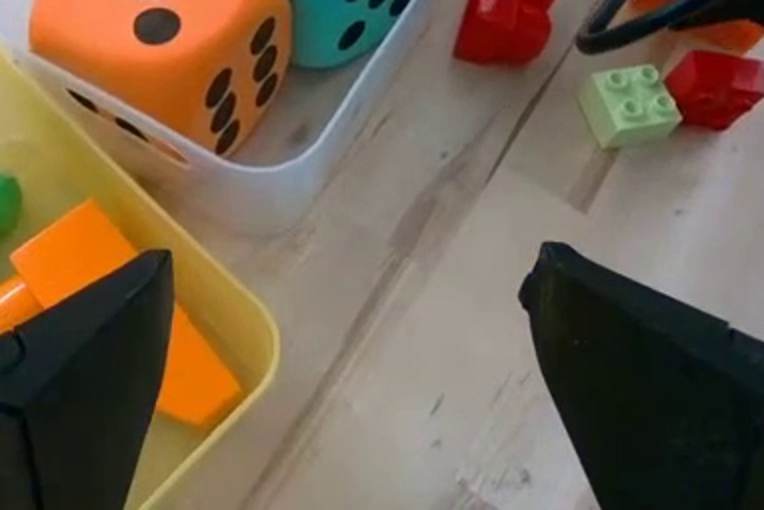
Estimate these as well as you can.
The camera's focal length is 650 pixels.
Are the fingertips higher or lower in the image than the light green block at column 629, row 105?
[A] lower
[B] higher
A
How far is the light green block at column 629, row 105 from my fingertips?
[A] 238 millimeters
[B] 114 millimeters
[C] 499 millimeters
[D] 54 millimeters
A
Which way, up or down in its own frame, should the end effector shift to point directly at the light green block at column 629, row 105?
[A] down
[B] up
A
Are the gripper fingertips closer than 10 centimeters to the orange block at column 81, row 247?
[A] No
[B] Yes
A
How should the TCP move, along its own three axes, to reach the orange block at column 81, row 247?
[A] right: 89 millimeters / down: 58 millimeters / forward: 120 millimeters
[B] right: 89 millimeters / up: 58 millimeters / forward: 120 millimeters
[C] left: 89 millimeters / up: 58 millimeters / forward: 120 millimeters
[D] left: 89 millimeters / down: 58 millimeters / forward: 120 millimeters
D
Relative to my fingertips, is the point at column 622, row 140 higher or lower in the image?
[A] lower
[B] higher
B
